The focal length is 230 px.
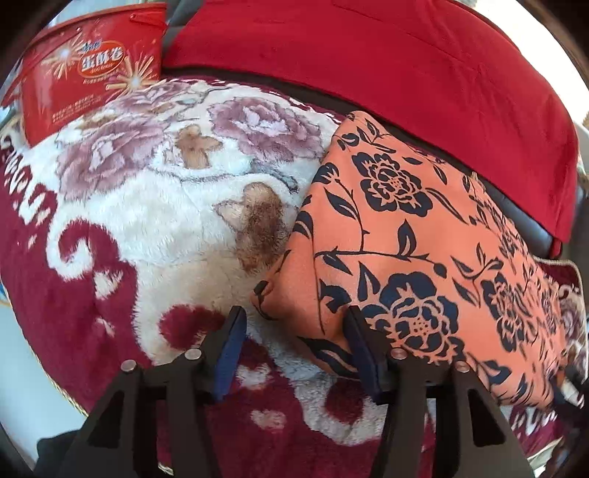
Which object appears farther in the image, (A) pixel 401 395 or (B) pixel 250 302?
(B) pixel 250 302

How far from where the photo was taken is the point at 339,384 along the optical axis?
0.383 feet

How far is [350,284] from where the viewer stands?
11.1cm

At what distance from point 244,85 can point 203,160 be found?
0.824 ft

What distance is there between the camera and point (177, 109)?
0.199 meters

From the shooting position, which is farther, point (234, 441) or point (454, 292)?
point (454, 292)

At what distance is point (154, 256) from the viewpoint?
11.7cm

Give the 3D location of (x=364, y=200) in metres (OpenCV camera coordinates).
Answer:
(0.047, -0.035, 0.145)

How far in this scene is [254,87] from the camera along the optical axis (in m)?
0.295

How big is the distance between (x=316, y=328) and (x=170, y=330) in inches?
3.00

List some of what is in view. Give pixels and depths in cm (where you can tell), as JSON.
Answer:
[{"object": "red cushion", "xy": [386, 63]}, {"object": "plush blanket", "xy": [155, 228], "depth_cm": 12.4}]

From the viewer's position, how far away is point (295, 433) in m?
0.095

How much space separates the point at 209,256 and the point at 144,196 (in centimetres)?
6.7

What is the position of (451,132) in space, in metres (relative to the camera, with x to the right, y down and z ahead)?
(0.308, -0.235, 0.314)

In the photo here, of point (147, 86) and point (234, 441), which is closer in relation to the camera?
point (234, 441)

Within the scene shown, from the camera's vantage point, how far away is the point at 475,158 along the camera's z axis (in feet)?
1.040

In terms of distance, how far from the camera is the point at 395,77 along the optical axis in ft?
0.987

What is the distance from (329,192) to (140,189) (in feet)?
0.434
